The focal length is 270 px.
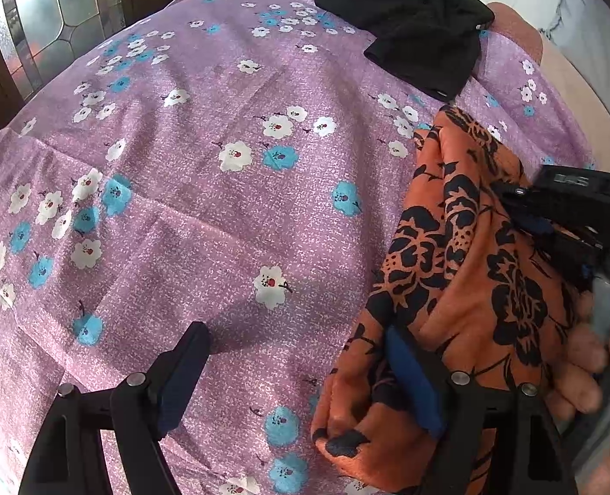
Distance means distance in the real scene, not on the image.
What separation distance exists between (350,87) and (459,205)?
16.3 centimetres

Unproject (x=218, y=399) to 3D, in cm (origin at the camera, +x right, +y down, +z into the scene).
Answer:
(-4.1, 7.2, 10.7)

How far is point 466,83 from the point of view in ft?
0.913

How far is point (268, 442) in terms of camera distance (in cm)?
10.2

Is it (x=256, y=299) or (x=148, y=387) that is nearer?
(x=148, y=387)

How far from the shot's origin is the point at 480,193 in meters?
0.138

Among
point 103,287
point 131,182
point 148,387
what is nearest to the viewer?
point 148,387

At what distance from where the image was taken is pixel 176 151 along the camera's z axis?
15.8 centimetres

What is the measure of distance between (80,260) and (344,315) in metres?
0.155

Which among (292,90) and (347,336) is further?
(292,90)

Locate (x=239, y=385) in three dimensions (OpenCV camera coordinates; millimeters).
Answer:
(-31, 66, 112)

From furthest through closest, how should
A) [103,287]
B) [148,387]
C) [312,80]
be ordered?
[312,80], [103,287], [148,387]

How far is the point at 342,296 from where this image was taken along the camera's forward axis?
141 mm

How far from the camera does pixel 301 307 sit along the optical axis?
13.4cm

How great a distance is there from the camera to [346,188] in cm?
16.7

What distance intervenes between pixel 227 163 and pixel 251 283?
8.2 cm

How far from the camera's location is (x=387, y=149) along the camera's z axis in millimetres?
197

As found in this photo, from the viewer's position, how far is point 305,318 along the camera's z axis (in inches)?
5.19

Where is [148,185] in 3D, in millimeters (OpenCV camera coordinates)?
(-99, -40, 145)

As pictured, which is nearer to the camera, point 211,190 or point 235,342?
point 235,342

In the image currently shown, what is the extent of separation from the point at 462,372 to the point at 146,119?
0.816ft

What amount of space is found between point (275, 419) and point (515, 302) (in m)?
0.143

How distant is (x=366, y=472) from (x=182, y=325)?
0.105 m
